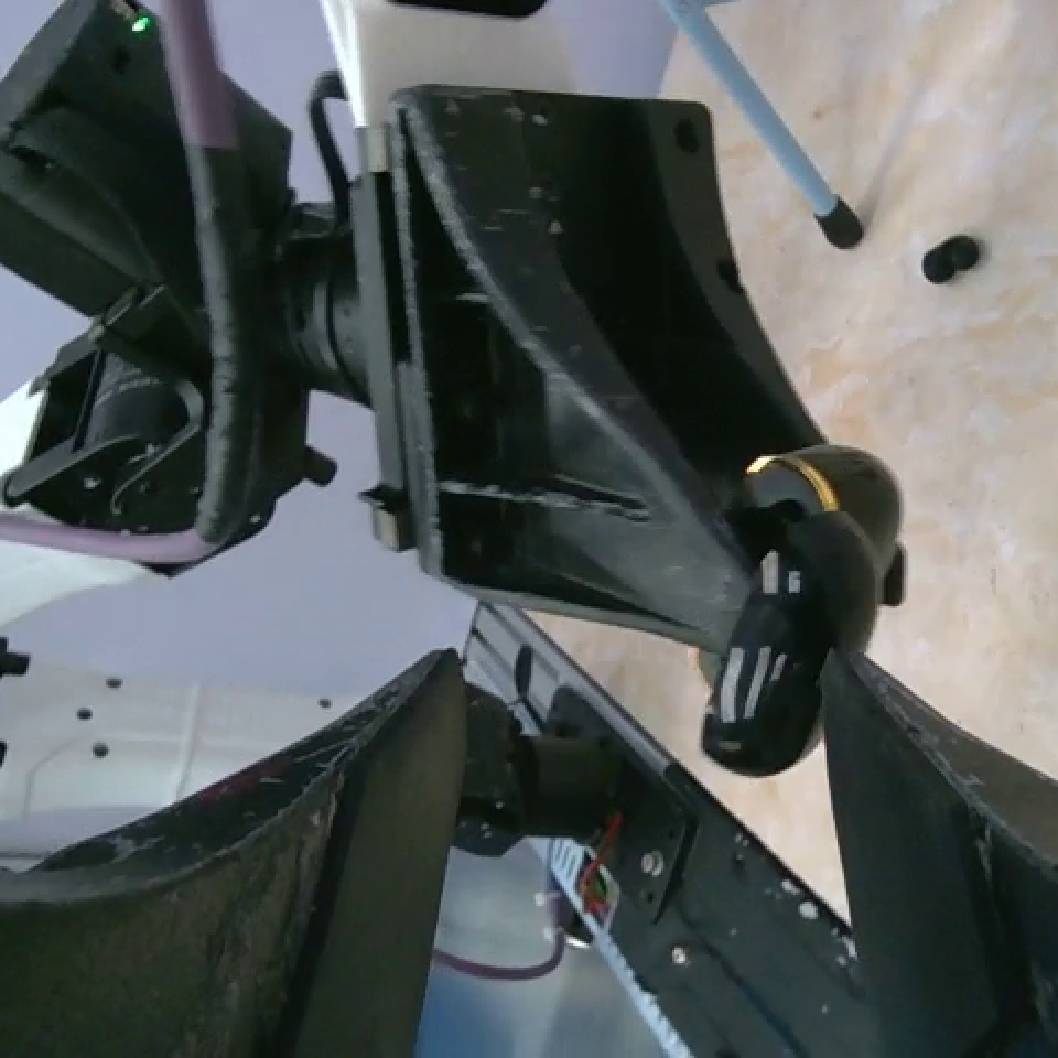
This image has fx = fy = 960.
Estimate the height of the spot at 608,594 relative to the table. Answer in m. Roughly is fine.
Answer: 0.23 m.
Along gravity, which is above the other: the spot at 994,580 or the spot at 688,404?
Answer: The spot at 688,404.
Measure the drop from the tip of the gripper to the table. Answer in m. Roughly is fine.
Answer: 0.24 m.
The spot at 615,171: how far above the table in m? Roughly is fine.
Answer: 0.24 m.
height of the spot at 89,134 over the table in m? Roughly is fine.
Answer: 0.34 m.
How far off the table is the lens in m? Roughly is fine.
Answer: 0.32 m.
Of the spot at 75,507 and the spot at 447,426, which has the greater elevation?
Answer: The spot at 75,507.
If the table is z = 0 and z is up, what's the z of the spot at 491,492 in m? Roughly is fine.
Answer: 0.25 m.
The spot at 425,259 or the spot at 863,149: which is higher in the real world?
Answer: The spot at 425,259.
